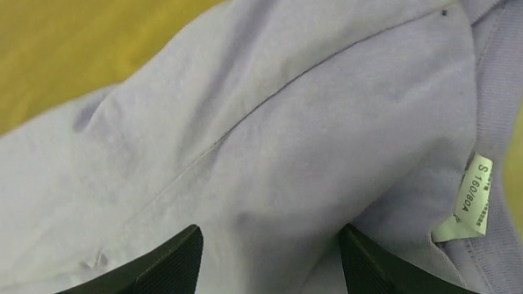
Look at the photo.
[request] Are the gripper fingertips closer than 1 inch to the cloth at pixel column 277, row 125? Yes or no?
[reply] no
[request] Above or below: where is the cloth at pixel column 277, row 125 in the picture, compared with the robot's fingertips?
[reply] The cloth at pixel column 277, row 125 appears above the robot's fingertips in the picture.
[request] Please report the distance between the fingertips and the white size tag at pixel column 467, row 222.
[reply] The white size tag at pixel column 467, row 222 is 0.078 meters away.
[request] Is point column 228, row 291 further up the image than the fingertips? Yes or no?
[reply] No.
